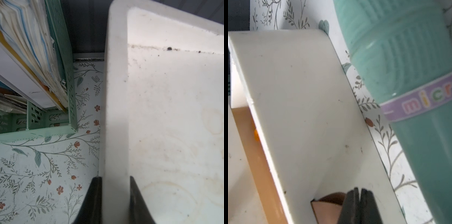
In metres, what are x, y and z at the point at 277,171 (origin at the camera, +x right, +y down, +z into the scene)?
(-0.034, 0.031, 0.113)

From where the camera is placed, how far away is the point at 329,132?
0.136m

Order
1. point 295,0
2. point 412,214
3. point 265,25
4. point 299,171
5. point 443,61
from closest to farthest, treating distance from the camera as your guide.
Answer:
point 443,61 < point 299,171 < point 412,214 < point 295,0 < point 265,25

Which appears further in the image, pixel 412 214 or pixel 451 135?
pixel 412 214

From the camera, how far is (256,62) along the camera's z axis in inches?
4.95

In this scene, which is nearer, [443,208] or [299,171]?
[443,208]

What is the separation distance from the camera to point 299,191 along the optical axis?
0.116m

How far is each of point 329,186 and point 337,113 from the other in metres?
0.048

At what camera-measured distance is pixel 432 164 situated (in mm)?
74

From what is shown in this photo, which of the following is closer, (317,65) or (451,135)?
(451,135)

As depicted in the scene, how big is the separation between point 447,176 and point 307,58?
4.72 inches

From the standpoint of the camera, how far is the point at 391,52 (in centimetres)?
7.0

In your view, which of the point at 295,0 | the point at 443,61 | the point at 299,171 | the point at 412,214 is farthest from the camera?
the point at 295,0

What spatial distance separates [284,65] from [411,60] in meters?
0.095

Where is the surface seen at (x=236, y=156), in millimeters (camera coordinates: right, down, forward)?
(-111, 44, 222)

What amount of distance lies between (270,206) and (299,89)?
0.148 m

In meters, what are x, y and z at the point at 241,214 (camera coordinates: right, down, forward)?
(-0.098, 0.095, 0.208)

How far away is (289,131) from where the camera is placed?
0.123 meters

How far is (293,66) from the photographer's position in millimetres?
138

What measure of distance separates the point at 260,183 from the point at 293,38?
0.157 meters

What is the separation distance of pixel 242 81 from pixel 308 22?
103 millimetres

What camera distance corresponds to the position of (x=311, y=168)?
12.3 centimetres

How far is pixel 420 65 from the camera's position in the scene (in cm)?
6.7
